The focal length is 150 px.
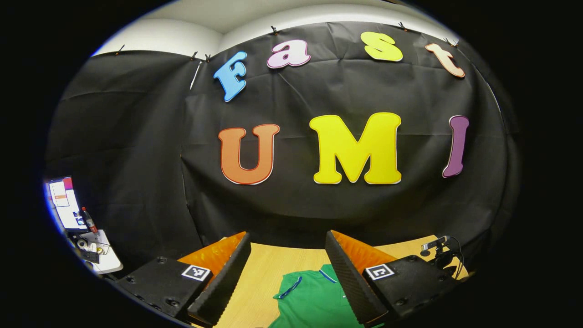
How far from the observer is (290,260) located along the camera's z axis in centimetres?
43.2

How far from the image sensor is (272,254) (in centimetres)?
46.6

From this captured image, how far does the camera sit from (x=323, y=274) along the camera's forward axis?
34.5 centimetres
